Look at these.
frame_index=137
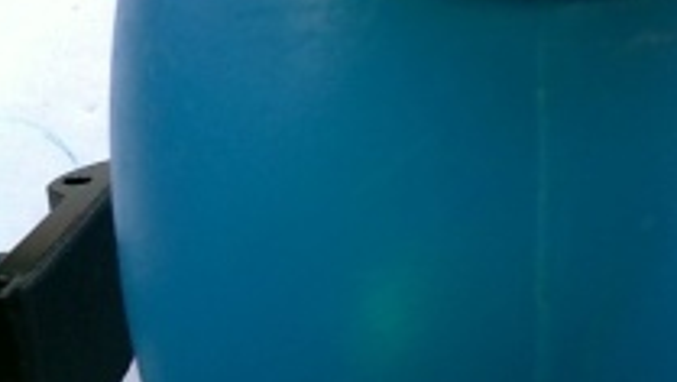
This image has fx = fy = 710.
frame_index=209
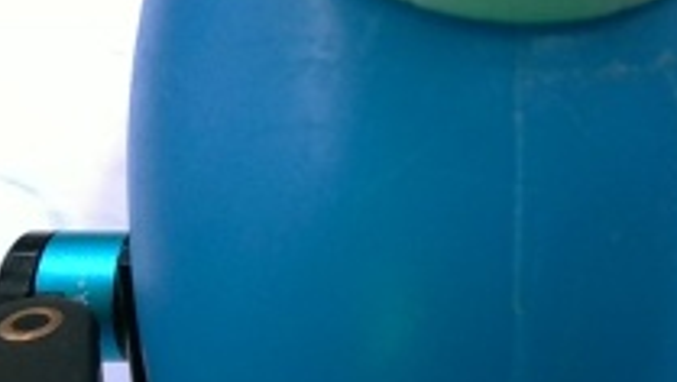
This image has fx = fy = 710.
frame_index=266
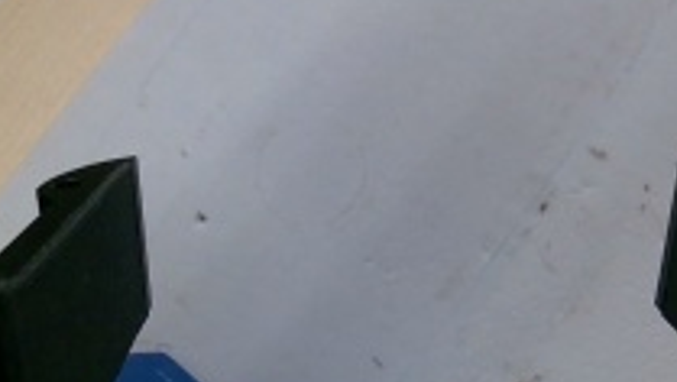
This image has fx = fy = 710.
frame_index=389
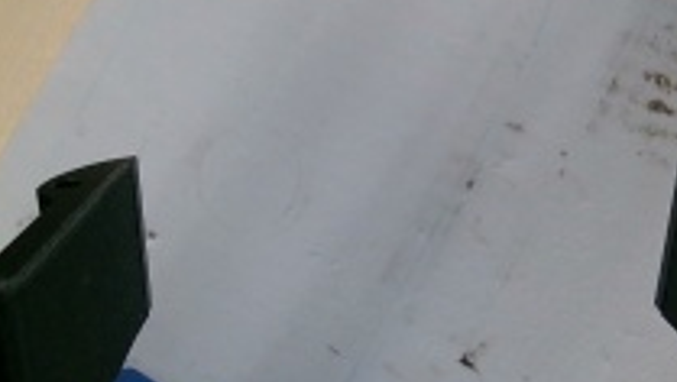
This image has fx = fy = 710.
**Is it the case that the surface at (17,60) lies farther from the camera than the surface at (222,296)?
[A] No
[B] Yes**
B

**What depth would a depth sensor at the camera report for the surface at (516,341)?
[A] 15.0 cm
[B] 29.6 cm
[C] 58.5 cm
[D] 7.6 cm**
B

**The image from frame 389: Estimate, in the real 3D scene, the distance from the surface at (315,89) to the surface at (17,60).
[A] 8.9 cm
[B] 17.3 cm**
B

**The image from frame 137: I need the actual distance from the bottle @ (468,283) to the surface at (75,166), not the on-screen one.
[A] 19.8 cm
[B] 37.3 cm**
A

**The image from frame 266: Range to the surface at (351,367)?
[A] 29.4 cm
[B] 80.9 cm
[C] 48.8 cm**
A

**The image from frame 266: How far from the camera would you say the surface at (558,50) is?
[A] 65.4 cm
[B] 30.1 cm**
B

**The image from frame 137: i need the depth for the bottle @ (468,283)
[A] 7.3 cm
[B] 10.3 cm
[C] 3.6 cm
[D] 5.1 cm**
D

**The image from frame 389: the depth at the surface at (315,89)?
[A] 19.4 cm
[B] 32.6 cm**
B

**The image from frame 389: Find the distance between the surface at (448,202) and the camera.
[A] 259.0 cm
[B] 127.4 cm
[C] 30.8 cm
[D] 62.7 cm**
C

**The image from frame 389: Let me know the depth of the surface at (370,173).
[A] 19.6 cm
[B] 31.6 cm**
B

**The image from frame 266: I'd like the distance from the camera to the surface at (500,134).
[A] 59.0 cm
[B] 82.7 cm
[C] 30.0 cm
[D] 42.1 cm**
C

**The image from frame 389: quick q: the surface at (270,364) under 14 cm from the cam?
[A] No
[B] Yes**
A

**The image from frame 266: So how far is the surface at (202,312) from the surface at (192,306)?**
0.5 cm

